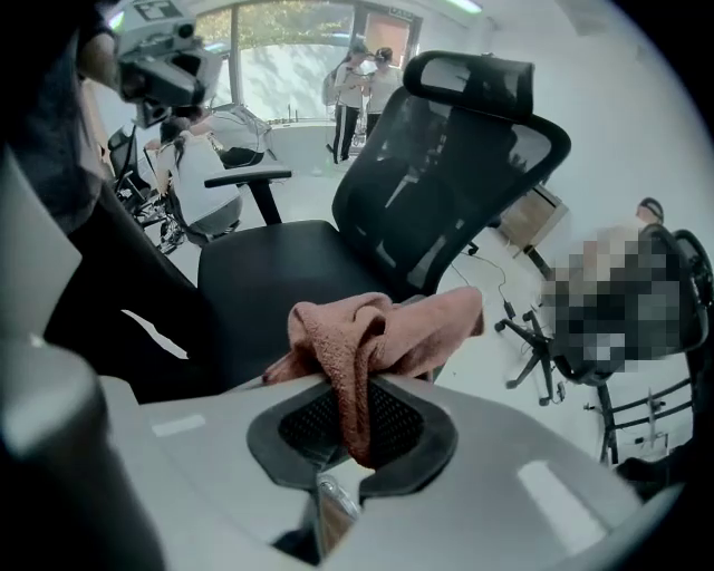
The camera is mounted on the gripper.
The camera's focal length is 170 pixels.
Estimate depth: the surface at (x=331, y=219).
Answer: around 135.6 cm
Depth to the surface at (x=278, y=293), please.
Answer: around 37.2 cm
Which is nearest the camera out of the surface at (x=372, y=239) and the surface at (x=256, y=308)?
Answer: the surface at (x=256, y=308)
